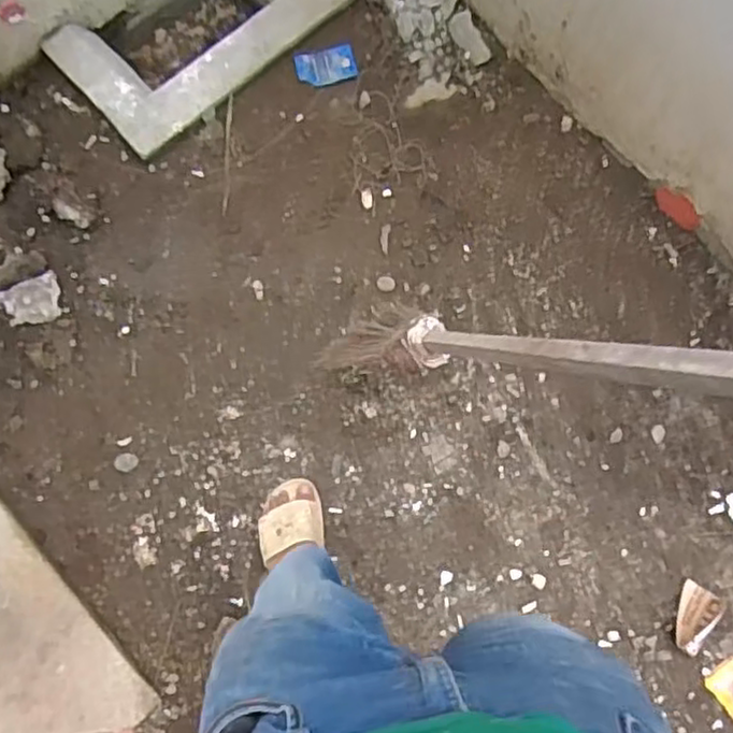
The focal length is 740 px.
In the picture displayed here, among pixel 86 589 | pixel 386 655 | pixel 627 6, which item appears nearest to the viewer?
pixel 386 655

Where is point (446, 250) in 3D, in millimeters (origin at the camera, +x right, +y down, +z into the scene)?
(162, -233, 1492)

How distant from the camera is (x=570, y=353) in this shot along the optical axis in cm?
63.6

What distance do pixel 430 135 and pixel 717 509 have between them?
3.066ft

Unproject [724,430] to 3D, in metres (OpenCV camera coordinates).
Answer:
(0.703, 0.125, 1.449)

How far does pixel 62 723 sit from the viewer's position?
128.7 centimetres

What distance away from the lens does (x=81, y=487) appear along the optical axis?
139.3cm

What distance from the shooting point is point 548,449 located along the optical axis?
142.7cm

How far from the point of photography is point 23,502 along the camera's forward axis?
4.550 feet

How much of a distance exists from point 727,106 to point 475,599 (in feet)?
3.128

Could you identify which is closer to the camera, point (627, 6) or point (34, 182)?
point (627, 6)

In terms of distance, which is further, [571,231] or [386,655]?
[571,231]

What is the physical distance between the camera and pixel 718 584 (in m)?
1.394

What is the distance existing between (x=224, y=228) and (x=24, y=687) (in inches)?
36.49

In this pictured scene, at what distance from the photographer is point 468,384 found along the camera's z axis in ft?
4.763

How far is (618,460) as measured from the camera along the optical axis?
1426mm

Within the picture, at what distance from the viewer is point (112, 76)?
1473 mm

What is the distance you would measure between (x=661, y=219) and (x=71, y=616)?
1.370 metres

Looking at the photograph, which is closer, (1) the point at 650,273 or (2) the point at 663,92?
(2) the point at 663,92

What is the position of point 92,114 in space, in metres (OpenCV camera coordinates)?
(-0.554, -0.510, 1.496)

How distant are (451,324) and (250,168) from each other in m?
0.519

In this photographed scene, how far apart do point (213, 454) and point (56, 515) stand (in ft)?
1.022

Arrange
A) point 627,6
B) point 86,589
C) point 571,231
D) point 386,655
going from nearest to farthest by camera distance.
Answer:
point 386,655 < point 627,6 < point 86,589 < point 571,231
